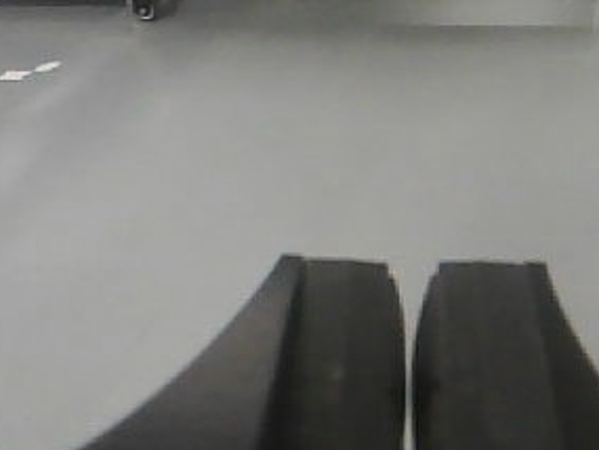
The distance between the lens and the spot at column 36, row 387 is 5 feet.
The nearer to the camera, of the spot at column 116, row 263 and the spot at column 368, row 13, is the spot at column 116, row 263.
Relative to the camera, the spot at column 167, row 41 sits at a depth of 9 feet.
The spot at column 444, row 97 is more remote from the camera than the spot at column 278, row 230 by 1 foot.
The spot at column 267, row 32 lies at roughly 9 feet from the camera.
